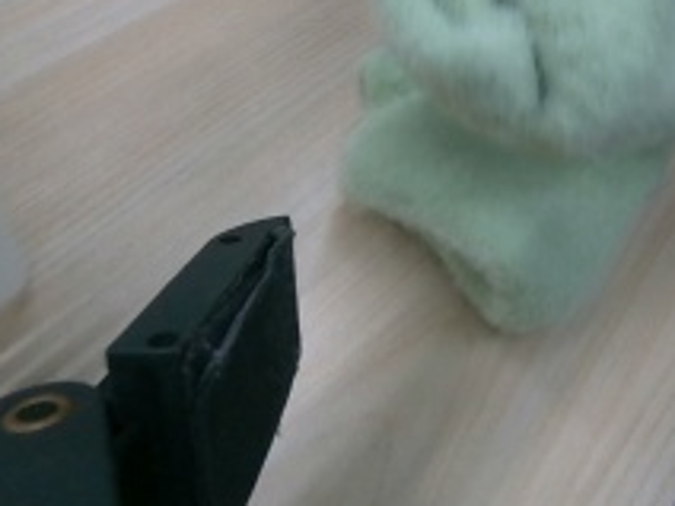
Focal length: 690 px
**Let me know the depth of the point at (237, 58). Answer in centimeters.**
From the viewpoint of this photo, the point at (237, 58) is 20.2 centimeters away.

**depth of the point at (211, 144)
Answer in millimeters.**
In camera coordinates, the point at (211, 144) has a depth of 186 millimeters.

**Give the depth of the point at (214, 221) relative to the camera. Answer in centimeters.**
Along the camera's viewing axis, the point at (214, 221) is 17.5 centimeters out.

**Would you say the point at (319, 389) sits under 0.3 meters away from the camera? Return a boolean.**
True

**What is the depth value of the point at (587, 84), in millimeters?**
Looking through the camera, the point at (587, 84) is about 110 millimeters away.

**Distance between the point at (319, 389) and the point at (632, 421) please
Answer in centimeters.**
The point at (319, 389) and the point at (632, 421) sit about 7.3 centimeters from each other.

